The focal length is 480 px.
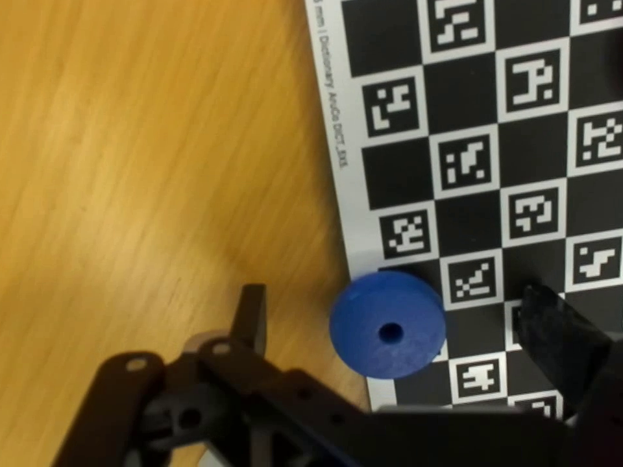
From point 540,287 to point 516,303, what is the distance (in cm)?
1.2

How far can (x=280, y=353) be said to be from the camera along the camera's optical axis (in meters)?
0.173

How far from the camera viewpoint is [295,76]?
0.139 m

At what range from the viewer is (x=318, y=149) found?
0.482ft

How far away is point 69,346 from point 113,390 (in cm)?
8.2

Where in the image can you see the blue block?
(387, 338)

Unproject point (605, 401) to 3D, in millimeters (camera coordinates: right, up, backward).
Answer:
(55, -32, -90)

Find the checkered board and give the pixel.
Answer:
(358, 253)

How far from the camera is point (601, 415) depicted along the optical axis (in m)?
0.086

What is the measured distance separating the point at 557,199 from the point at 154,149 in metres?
0.125

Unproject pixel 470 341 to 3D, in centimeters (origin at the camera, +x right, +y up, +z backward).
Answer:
(5.5, -3.8, -16.7)

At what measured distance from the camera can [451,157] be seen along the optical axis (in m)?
0.143

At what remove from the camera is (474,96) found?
13.7 centimetres

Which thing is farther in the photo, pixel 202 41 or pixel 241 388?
pixel 202 41

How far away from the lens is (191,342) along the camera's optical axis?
0.540 feet

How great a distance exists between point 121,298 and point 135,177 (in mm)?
43

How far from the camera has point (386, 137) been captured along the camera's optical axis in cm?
14.1

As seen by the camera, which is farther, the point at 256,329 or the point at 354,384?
the point at 354,384

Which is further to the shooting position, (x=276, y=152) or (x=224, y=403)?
(x=276, y=152)
